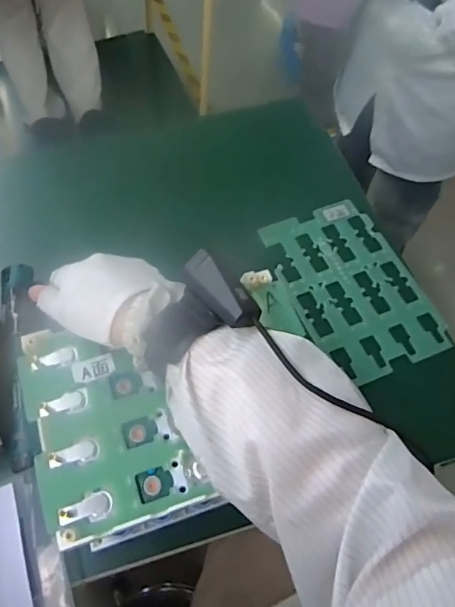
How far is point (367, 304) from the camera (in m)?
0.614
